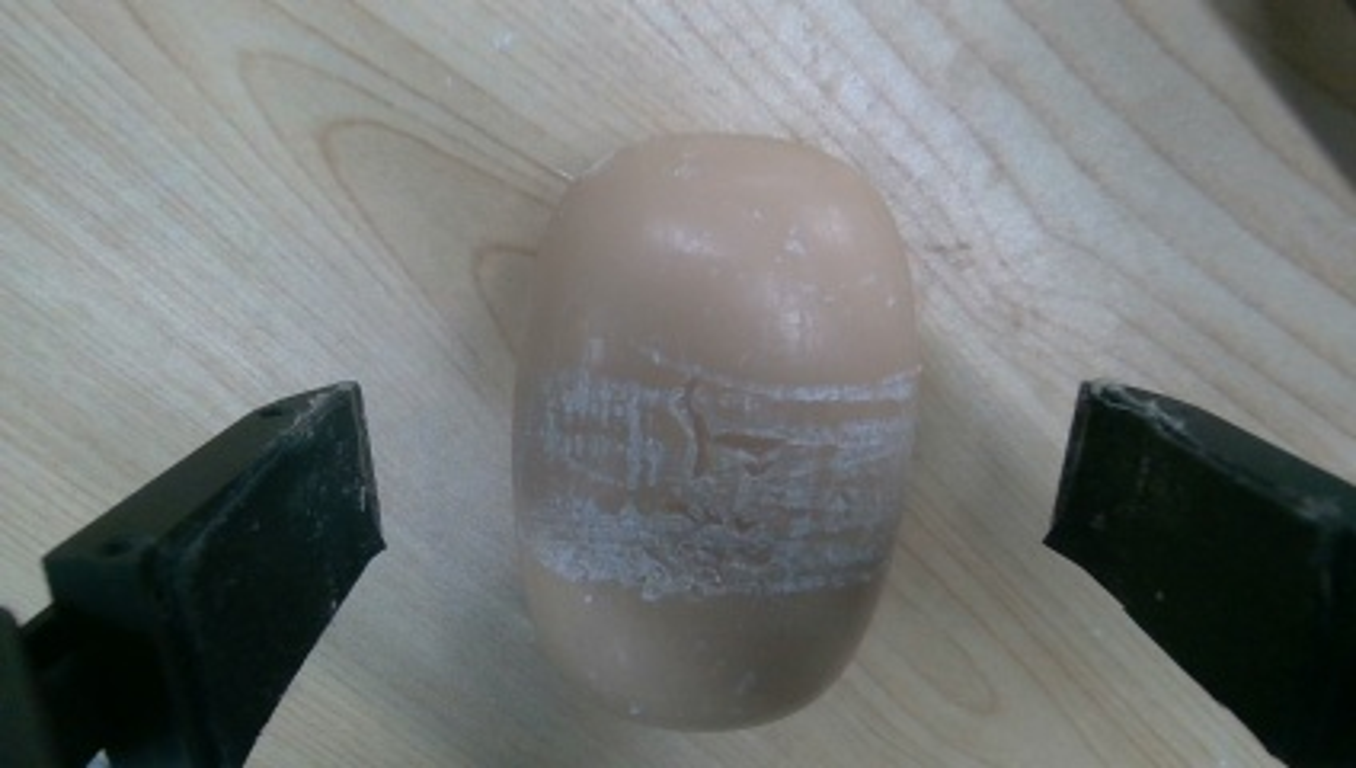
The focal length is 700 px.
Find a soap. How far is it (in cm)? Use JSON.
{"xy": [717, 382], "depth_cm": 7.6}
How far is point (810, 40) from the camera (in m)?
0.104
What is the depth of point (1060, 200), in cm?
10.9
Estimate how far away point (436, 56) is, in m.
0.103
